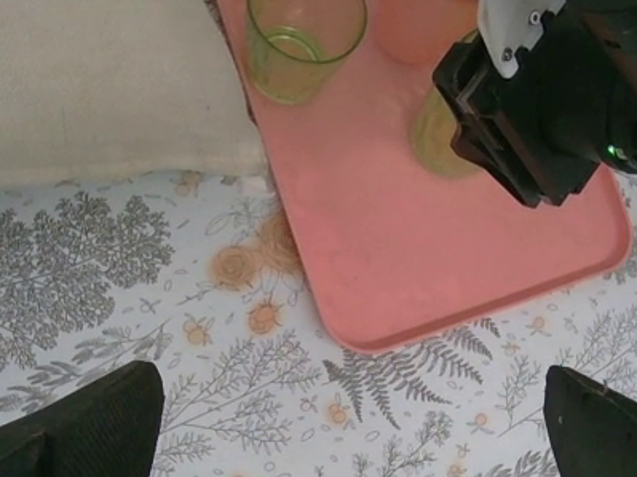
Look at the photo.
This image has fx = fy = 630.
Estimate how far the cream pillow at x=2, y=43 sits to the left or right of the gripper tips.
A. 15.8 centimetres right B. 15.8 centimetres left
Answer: B. 15.8 centimetres left
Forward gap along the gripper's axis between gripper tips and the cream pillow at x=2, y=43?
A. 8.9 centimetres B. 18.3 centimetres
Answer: B. 18.3 centimetres
